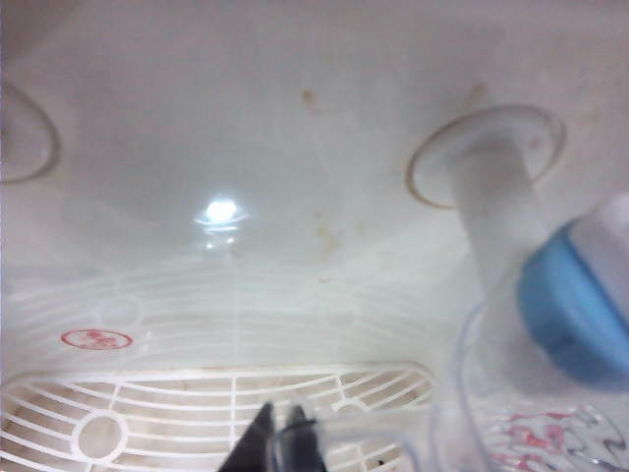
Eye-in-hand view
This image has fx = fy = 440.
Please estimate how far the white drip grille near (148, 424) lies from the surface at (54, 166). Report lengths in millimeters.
169 mm.
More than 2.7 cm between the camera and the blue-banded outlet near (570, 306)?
Yes.
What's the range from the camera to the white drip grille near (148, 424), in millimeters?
219 mm.
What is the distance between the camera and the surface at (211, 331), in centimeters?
18.5 cm.
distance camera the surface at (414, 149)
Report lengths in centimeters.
9.6 cm.
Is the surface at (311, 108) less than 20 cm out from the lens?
Yes.
